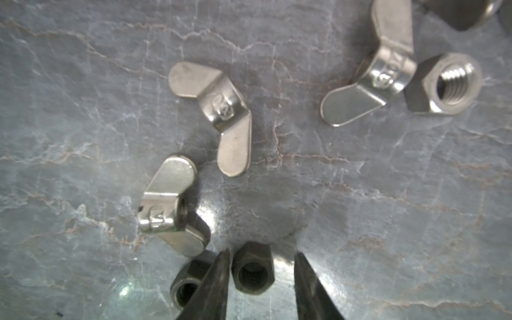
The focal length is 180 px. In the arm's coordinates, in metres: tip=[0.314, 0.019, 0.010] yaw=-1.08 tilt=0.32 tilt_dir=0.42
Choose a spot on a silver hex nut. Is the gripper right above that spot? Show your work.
Silver hex nut: at (443, 82)
Spot straight below the gripper: (260, 261)
Error right in the picture ≈ 0.088 m
Error up in the picture ≈ 0.084 m
Picture right, in the arm's axes = (cos(yaw), sin(yaw)) = (cos(-1.08), sin(-1.08)) = (0.471, -0.882)
Picture up, in the arm's axes = (-sin(yaw), cos(yaw)) = (0.882, 0.471)
Move = error right × picture right + error up × picture up = 0.088 × (0.471, -0.882) + 0.084 × (0.882, 0.471) = (0.116, -0.038) m
New position = tip + move = (0.314, 0.019) + (0.116, -0.038) = (0.430, -0.019) m
Length of the move = √(0.116² + (-0.038)²) = 0.122 m
Lined up (within 0.02 m)? 0.122 ≥ 0.02, so no
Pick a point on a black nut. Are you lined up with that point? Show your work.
Black nut: at (254, 272)
Spot straight below the gripper: (260, 261)
Error right in the picture ≈ -0.003 m
Error up in the picture ≈ -0.006 m
Picture right, in the arm's axes = (cos(yaw), sin(yaw)) = (cos(-1.08), sin(-1.08)) = (0.471, -0.882)
Picture up, in the arm's axes = (-sin(yaw), cos(yaw)) = (0.882, 0.471)
Move = error right × picture right + error up × picture up = -0.003 × (0.471, -0.882) + (-0.006) × (0.882, 0.471) = (-0.007, 0.000) m
New position = tip + move = (0.314, 0.019) + (-0.007, 0.000) = (0.307, 0.019) m
Length of the move = √((-0.007)² + 0.000²) = 0.007 m
Lined up (within 0.02 m)? 0.007 < 0.02, so yes
